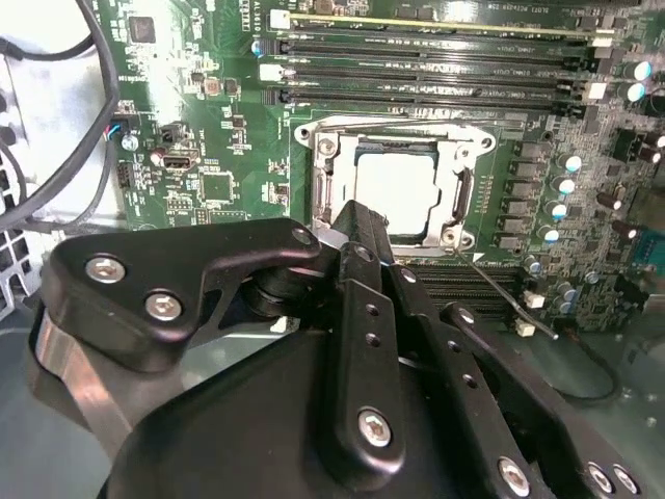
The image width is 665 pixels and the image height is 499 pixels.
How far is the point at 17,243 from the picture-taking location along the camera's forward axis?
0.759 ft

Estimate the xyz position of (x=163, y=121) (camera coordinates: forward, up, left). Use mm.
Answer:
(207, 63, 85)

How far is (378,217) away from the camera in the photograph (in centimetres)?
16.8

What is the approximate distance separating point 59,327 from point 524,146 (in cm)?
21.3

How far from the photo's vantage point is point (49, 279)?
69 mm

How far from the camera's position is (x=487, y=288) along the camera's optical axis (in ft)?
0.82

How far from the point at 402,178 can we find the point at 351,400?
0.531ft

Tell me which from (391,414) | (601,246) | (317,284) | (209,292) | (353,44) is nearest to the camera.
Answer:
(391,414)

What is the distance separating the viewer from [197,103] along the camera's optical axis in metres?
0.20

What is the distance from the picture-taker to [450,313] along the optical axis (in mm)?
122

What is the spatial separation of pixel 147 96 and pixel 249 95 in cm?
5.1

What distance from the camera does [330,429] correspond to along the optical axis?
64 mm

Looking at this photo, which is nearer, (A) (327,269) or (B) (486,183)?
(A) (327,269)

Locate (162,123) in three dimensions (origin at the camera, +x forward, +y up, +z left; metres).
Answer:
(0.207, 0.062, 0.085)

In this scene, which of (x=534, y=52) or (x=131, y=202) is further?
(x=131, y=202)

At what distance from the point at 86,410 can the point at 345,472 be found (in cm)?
4.5

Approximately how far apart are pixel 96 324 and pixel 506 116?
0.21 m

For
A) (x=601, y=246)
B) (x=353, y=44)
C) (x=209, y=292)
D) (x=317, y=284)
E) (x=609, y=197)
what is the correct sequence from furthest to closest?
(x=601, y=246), (x=609, y=197), (x=353, y=44), (x=317, y=284), (x=209, y=292)

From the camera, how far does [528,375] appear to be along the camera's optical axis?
106 mm

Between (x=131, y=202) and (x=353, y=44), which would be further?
(x=131, y=202)

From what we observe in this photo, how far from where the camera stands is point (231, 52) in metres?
0.19

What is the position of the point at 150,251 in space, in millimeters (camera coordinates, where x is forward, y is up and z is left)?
(82, -1, 36)

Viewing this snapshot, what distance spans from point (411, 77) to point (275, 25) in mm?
68
